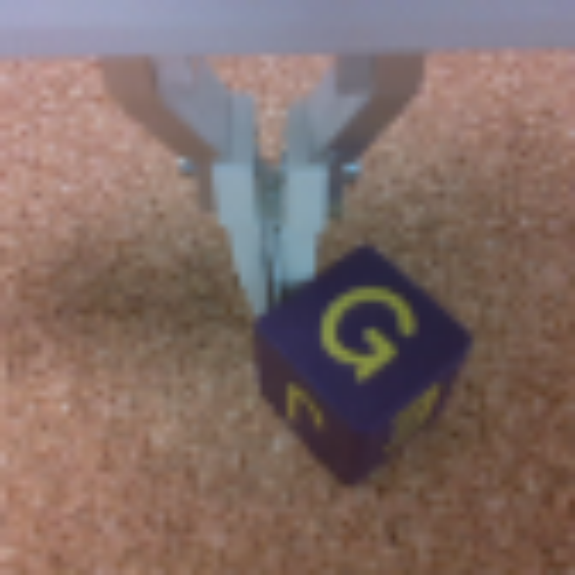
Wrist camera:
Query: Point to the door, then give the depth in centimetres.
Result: Not in the image.
Query: What depth would a depth sensor at the camera report for the spot at pixel 414,448?
Result: 17.3cm.
Query: Do you have the purple block in sight?
Result: Yes.
Query: Find the distance between the spot at pixel 99,277 and the camera.
Result: 19.9cm.
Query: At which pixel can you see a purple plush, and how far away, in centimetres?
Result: Purple plush not found.
